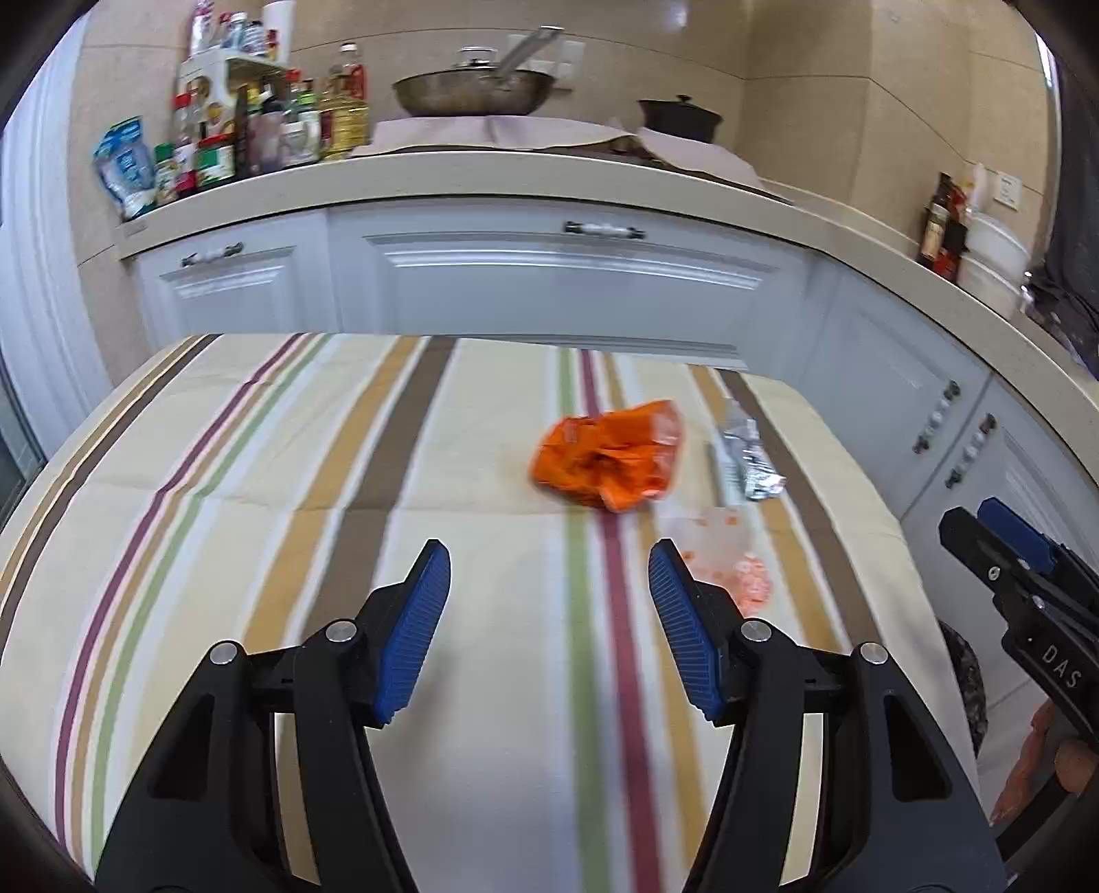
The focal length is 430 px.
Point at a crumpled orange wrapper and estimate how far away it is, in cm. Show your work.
Pixel: (608, 462)
Edge pixels: (529, 476), (682, 448)
Span in the image = √((682 - 529)² + (476 - 448)²) = 156 px
Real span ≈ 8.9 cm
Distance from the camera = focal length · real span / span in the image = 430 · 8.9 / 156 = 24.5 cm
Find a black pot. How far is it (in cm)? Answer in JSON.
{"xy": [677, 117], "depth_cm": 63.8}
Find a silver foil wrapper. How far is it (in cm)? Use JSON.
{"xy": [749, 457], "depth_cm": 27.2}
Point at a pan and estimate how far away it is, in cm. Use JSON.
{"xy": [474, 90], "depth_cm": 51.6}
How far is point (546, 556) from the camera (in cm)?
21.7
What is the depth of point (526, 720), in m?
0.149
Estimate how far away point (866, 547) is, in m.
0.231
